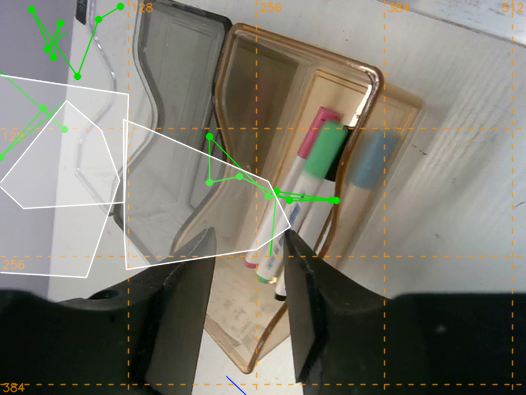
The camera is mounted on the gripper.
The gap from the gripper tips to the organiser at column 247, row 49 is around 9 centimeters.
